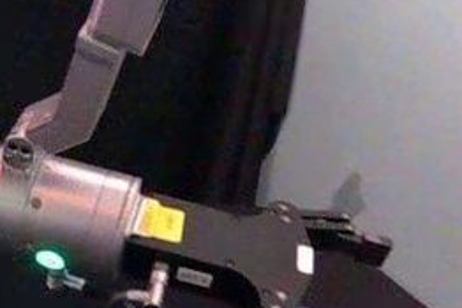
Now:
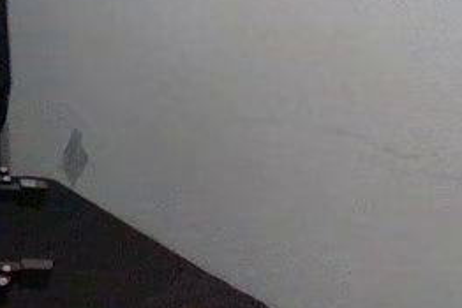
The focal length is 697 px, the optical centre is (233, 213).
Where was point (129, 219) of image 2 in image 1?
[402, 280]
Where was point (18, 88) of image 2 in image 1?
[294, 119]
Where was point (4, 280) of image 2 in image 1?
out of view
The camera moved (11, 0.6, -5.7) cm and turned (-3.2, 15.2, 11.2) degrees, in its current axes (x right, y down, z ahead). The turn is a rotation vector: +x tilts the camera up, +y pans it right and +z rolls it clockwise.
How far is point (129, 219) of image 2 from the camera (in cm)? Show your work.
Match in image 1: (402, 280)
Lens distortion: small
With the camera's turn undone = (402, 280) rotated by (3.2, -15.2, -11.2) degrees = (220, 224)
Disparity in x = 220 - 129 = 91 px
Pixels from centre = 220 - 233 = -13 px
Depth = (focal length · move right - pixels from centre · move ahead) / disparity = (697 · 11 - (-13) · (-5.7)) / 91 = (7667 - 74.1) / 91 = 7592.9 / 91 = 83.4 cm
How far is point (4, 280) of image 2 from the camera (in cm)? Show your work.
Match in image 1: out of view, so can't triangulate
Estimated depth ≈ 39.7 cm
